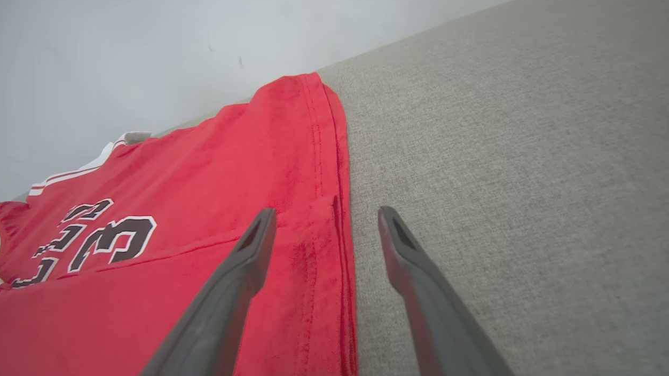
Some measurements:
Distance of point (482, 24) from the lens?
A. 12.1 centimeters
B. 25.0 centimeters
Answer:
B. 25.0 centimeters
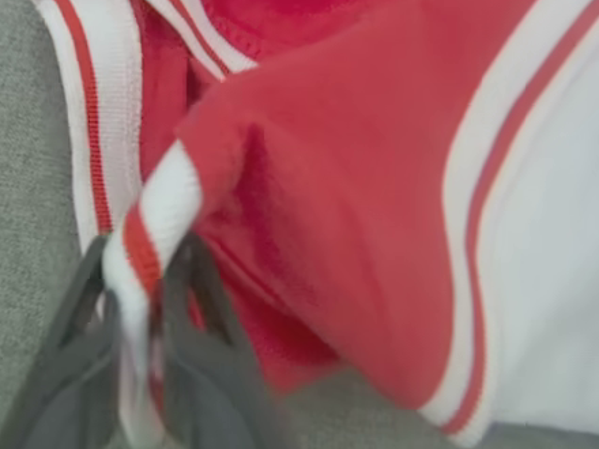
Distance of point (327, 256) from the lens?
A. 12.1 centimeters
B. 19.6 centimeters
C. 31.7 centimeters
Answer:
A. 12.1 centimeters
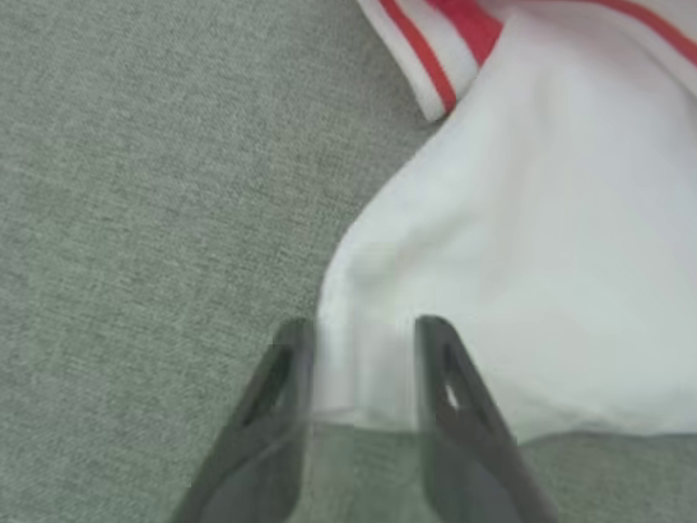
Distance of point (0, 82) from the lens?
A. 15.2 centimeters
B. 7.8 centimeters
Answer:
A. 15.2 centimeters
